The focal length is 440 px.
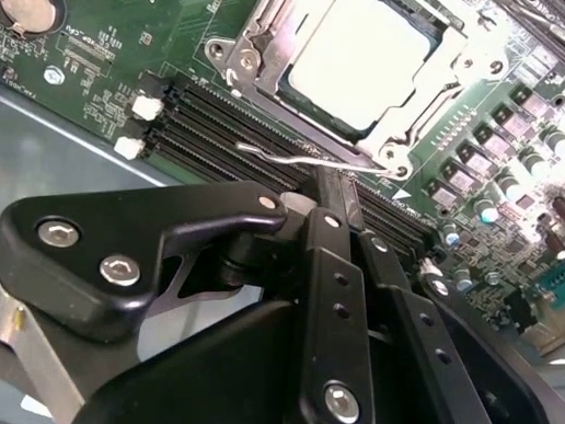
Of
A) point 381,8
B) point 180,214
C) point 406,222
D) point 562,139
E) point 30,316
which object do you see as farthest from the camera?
point 406,222

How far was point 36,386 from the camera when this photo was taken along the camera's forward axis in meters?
0.072

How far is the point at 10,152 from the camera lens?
0.544 ft

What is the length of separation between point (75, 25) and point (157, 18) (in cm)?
3.3

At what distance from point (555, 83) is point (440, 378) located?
0.148m

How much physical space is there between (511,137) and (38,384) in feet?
0.603

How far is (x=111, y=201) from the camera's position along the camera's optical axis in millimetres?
87

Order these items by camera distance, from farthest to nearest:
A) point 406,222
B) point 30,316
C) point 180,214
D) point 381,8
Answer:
point 406,222
point 381,8
point 180,214
point 30,316

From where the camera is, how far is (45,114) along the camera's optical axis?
18.9cm

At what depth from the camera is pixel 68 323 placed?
70mm

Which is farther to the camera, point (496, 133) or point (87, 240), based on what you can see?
point (496, 133)

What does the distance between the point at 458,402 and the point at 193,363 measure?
4.4 cm

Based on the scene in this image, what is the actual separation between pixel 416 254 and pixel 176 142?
125mm

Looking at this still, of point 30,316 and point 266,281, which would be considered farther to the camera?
point 266,281

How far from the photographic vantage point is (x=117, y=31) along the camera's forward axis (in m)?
0.171

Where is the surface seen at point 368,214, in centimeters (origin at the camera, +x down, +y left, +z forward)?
(0.1, -4.1, 20.6)

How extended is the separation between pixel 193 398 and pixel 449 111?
158mm

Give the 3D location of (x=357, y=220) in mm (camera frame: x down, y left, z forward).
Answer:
(3, -23, 131)

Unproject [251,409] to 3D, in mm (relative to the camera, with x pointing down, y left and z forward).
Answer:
(29, 5, 63)

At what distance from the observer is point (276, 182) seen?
0.653ft

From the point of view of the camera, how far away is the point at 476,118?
0.179m

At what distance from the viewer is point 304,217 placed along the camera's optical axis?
12.4cm

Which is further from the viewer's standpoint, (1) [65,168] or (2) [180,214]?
(1) [65,168]
